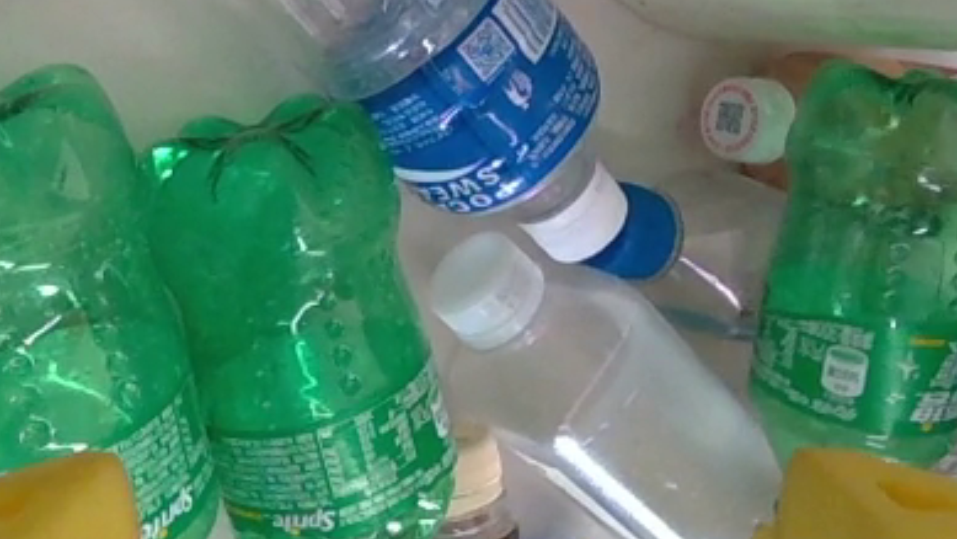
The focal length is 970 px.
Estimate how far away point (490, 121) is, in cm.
24.3
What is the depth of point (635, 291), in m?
0.301
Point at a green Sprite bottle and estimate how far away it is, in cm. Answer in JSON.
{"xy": [899, 161], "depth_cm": 25.8}
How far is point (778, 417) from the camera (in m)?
0.279
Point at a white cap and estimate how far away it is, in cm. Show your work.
Location: (490, 289)
Endpoints: (450, 252), (523, 325)
Apparent size = sqrt((523 - 450)**2 + (325 - 252)**2) = 103 px
Real size ~ 3.1 cm
Distance from the camera = focal length * real size / apparent size = 970 * 3.1 / 103 = 29.2 cm
